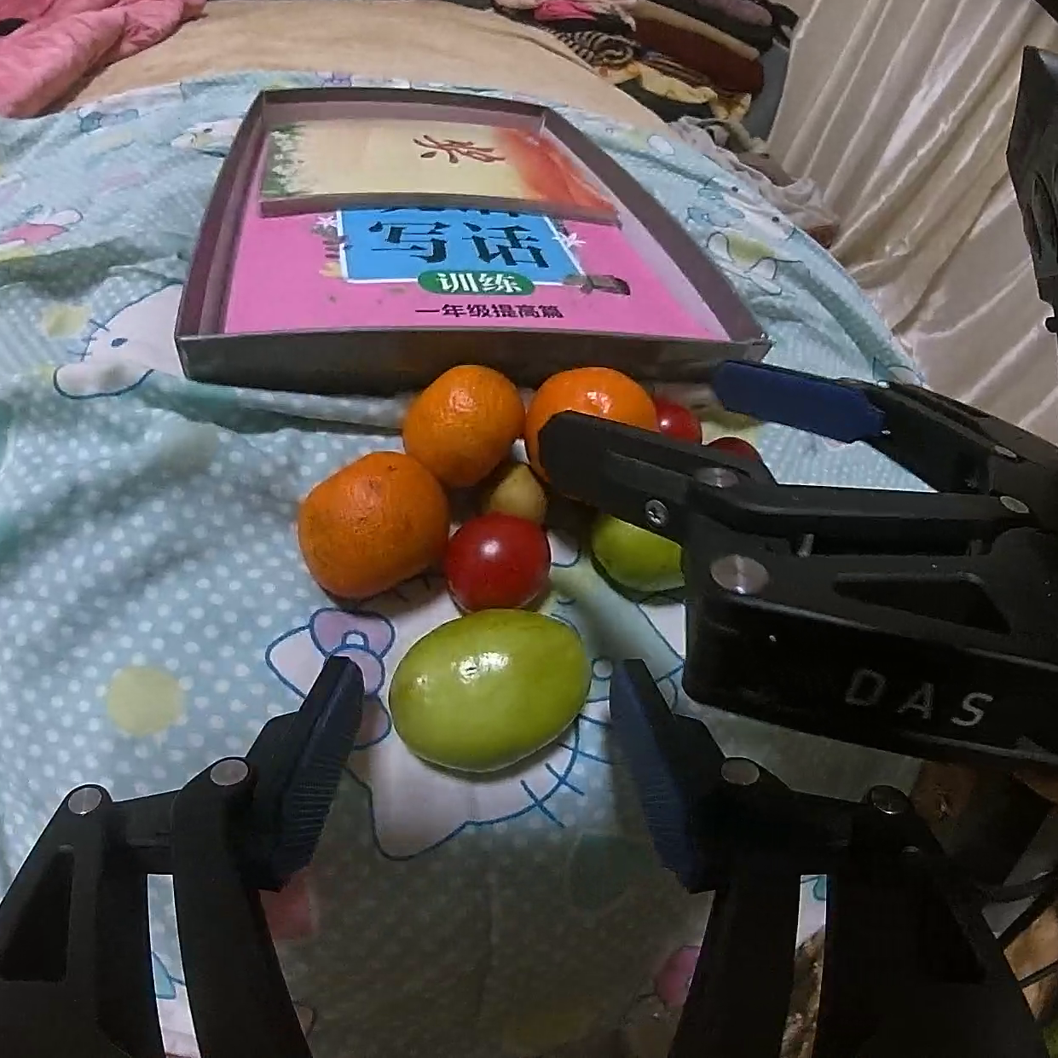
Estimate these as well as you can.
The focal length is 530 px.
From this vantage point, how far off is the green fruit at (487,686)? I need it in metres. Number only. 0.116
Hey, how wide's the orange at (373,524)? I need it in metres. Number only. 0.040
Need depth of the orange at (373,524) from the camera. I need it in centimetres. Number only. 12.5
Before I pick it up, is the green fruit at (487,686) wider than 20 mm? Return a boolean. True
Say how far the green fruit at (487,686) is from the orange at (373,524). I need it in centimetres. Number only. 4.7
